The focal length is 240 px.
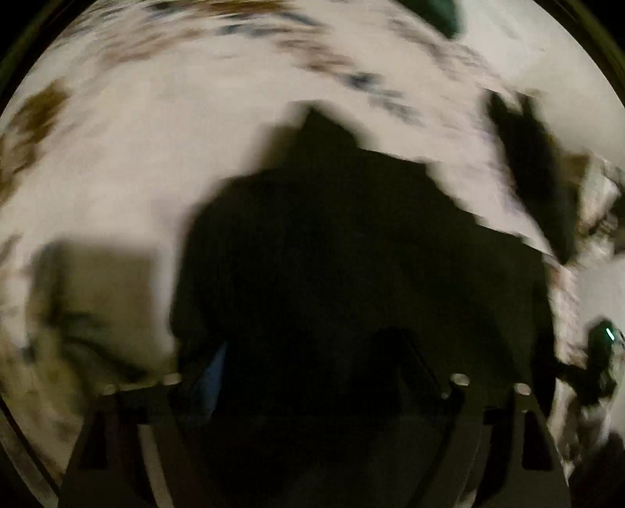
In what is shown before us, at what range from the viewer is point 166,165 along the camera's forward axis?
0.359ft

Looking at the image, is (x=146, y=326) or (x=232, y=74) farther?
(x=232, y=74)

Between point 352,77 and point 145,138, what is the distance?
0.190 m

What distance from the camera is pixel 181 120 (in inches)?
4.51

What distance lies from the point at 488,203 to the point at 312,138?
22.1 centimetres

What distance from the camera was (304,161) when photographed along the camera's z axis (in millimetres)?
139

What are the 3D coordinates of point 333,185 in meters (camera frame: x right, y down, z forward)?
(0.011, -0.049, 0.139)

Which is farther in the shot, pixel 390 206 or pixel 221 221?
pixel 390 206

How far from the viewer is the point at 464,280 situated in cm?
15.9

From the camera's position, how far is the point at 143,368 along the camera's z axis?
0.299 ft

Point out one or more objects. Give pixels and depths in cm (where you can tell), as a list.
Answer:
- dark green cloth [437, 15]
- black garment [351, 254]: 13.4 cm
- floral blanket [156, 136]: 10.7 cm

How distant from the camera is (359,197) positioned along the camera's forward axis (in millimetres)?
143

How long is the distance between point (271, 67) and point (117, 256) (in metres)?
0.182

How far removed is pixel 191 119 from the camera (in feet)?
0.385

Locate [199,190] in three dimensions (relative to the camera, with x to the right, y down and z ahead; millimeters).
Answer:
(-64, -41, 116)

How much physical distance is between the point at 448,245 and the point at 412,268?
4.3 centimetres

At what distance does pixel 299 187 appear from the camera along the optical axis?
0.433 ft

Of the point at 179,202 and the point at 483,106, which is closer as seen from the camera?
the point at 179,202
